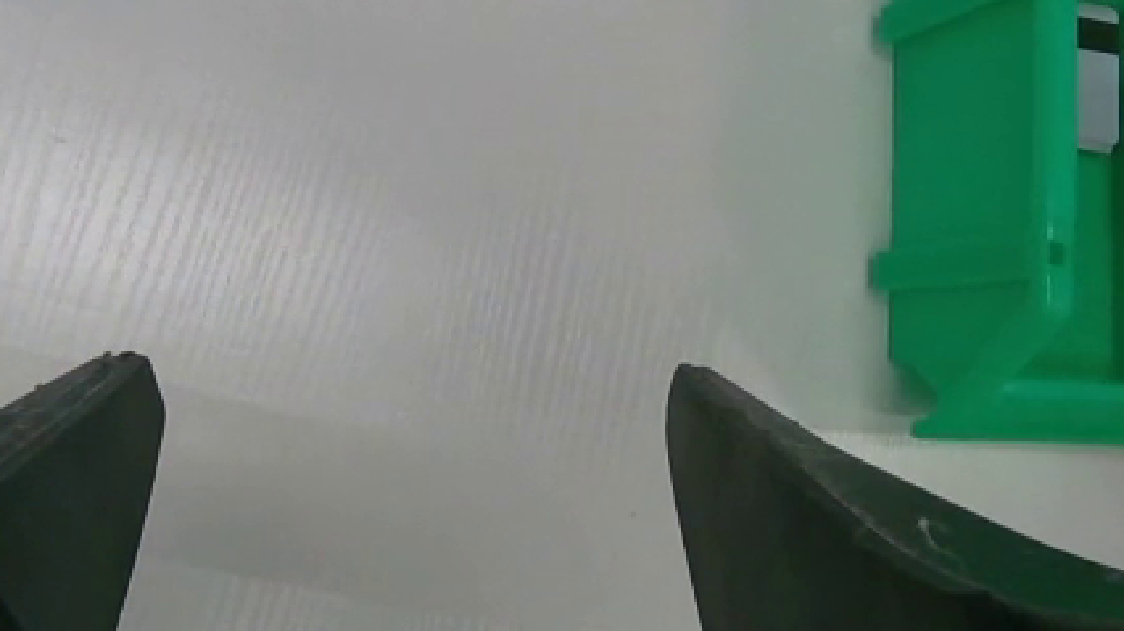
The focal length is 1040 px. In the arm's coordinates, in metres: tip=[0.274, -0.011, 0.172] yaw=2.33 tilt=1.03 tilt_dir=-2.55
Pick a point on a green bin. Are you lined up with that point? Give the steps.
Green bin: at (1054, 254)
Going straight down, the gripper lands at: (282, 377)
Offset right in the image ≈ 0.211 m
Offset up in the image ≈ 0.037 m
Image right, in the arm's axes = (cos(yaw), sin(yaw)) = (cos(2.33), sin(2.33)) = (-0.688, 0.725)
Image up, in the arm's axes = (-sin(yaw), cos(yaw)) = (-0.725, -0.688)
Move = offset right × image right + offset up × image up = 0.211 × (-0.688, 0.725) + 0.037 × (-0.725, -0.688) = (-0.172, 0.128) m
Goal = tip + move = (0.274, -0.011) + (-0.172, 0.128) = (0.102, 0.117) m
Distance to move = √((-0.172)² + 0.128²) = 0.214 m
Lined up (within 0.02 m)? 0.214 ≥ 0.02, so no
